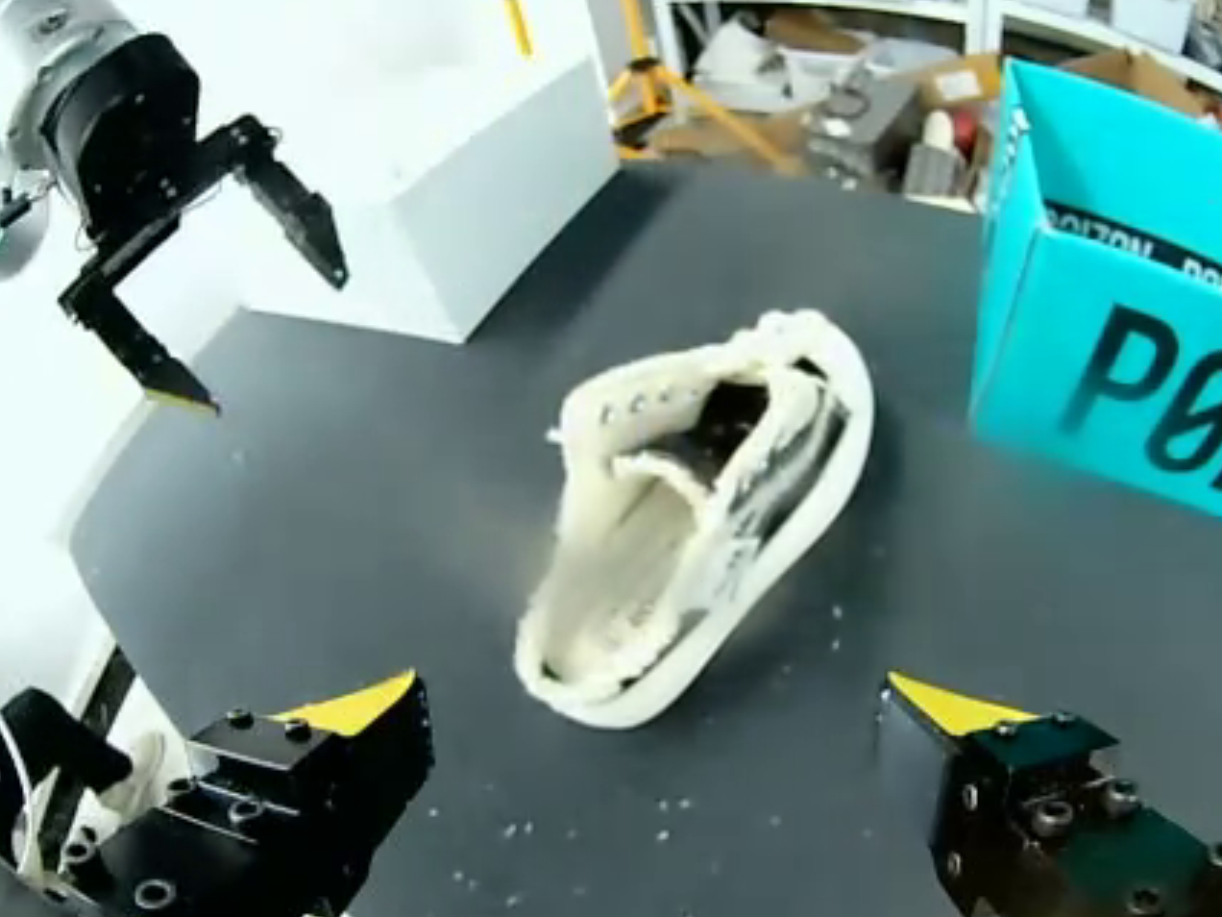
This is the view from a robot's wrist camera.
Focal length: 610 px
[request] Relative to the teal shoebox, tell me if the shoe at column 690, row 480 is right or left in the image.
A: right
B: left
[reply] B
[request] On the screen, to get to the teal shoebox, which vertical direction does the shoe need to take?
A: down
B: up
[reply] B
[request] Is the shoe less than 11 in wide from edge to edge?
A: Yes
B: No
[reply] A
